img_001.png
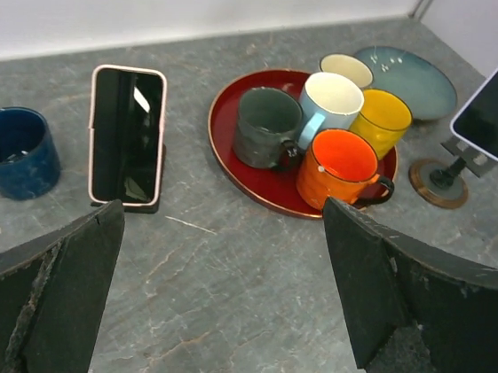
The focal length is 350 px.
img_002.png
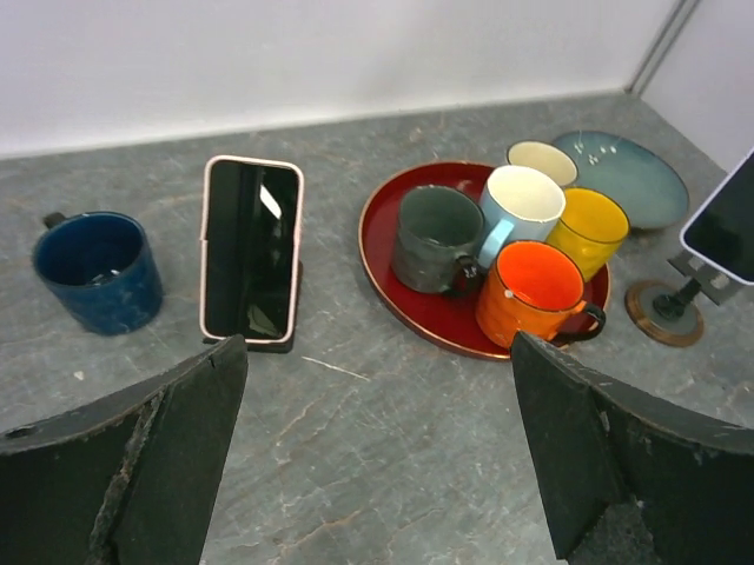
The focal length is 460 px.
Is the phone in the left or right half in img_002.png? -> left
